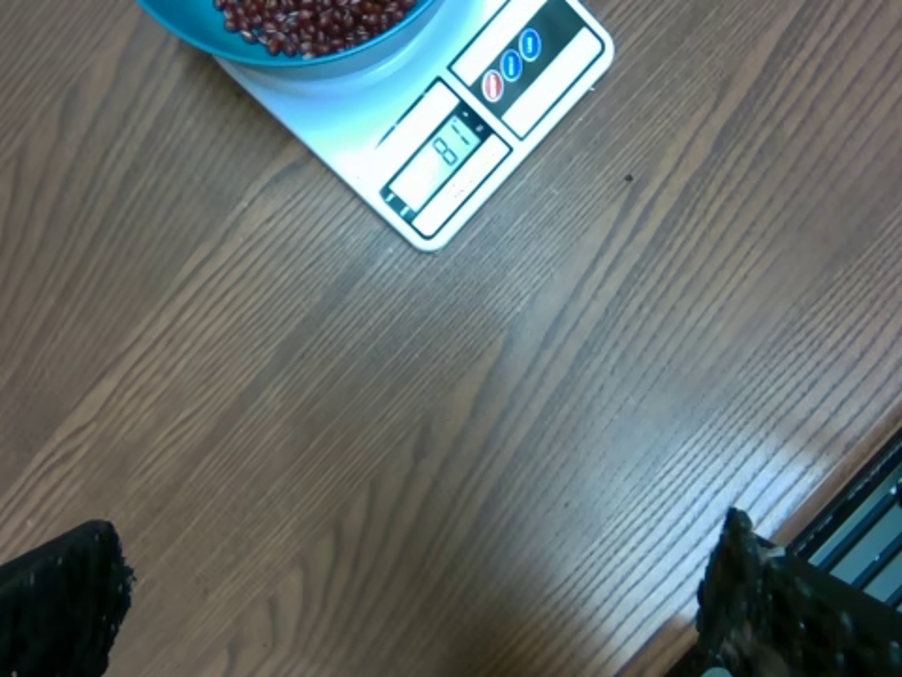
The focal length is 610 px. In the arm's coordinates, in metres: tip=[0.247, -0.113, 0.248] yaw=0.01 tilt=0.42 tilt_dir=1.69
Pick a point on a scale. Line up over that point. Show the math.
Scale: at (425, 115)
Going straight down, the gripper lands at: (443, 382)
Offset right in the image ≈ -0.012 m
Offset up in the image ≈ 0.145 m
Image right, in the arm's axes = (cos(yaw), sin(yaw)) = (cos(0.01), sin(0.01)) = (1.000, 0.010)
Image up, in the arm's axes = (-sin(yaw), cos(yaw)) = (-0.010, 1.000)
Move = offset right · image right + offset up · image up = -0.012 · (1.000, 0.010) + 0.145 · (-0.010, 1.000) = (-0.013, 0.145) m
New position = tip + move = (0.247, -0.113) + (-0.013, 0.145) = (0.234, 0.032) m
Distance to move = √((-0.013)² + 0.145²) = 0.146 m
Lined up already (within 0.02 m)? 0.146 ≥ 0.02, so no
